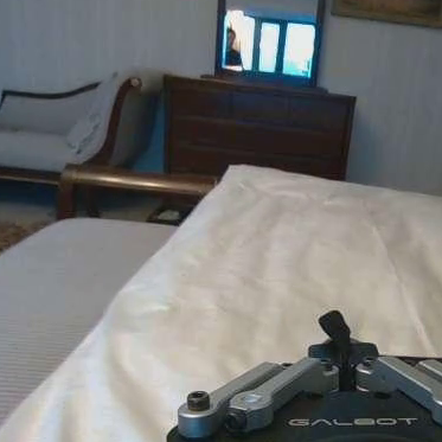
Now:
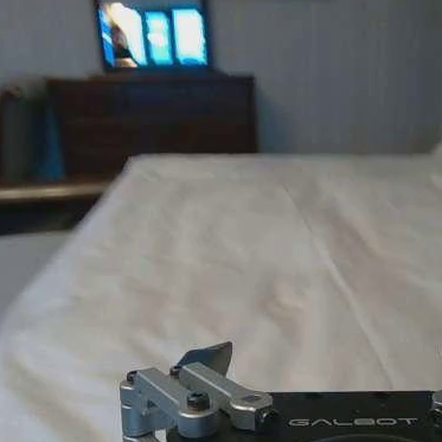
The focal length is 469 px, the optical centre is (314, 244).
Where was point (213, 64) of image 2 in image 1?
[317, 81]
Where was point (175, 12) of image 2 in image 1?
[290, 25]
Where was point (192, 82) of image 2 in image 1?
[295, 95]
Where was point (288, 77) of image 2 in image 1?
[388, 104]
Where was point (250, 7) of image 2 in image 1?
[363, 32]
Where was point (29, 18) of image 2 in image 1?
[160, 18]
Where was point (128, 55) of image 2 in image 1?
[239, 61]
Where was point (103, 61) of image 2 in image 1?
[217, 63]
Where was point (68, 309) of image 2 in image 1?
[166, 318]
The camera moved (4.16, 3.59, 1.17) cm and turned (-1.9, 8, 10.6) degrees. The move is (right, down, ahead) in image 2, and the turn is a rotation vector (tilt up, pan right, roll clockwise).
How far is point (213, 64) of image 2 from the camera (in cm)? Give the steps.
Match in image 1: (317, 81)
Lens distortion: small
Corrected for the turn = (317, 81) rotated by (1.9, -8, -10.6) degrees = (219, 70)
Parallax in x = 219 - 213 = 6 px, too small to triangulate
Estimated depth: about 316.2 cm
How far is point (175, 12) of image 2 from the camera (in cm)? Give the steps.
Match in image 1: (290, 25)
Lens distortion: small
Corrected for the turn = (290, 25) rotated by (1.9, -8, -10.6) degrees = (179, 15)
Parallax in x = 179 - 175 = 4 px, too small to triangulate
Estimated depth: about 298.4 cm
